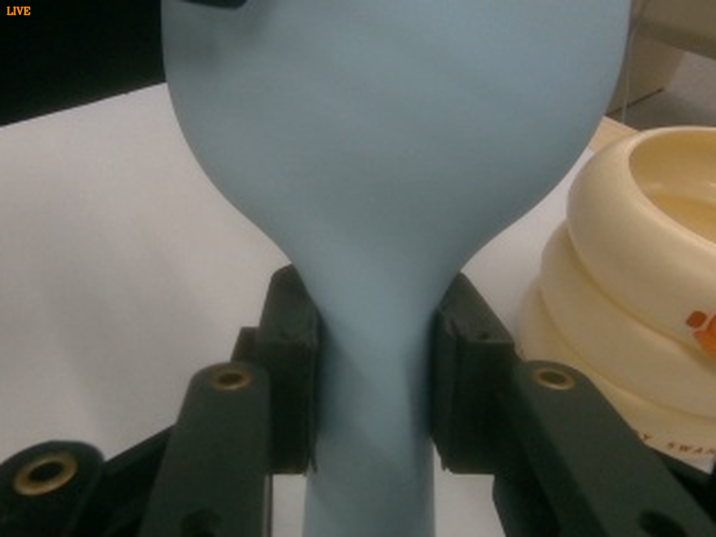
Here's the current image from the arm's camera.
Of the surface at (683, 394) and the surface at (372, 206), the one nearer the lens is the surface at (372, 206).
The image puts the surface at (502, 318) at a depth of 25.5 cm.
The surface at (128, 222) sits 29.0 cm from the camera.
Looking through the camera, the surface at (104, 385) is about 21.4 cm away.
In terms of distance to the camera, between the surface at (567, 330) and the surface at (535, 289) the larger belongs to the surface at (535, 289).
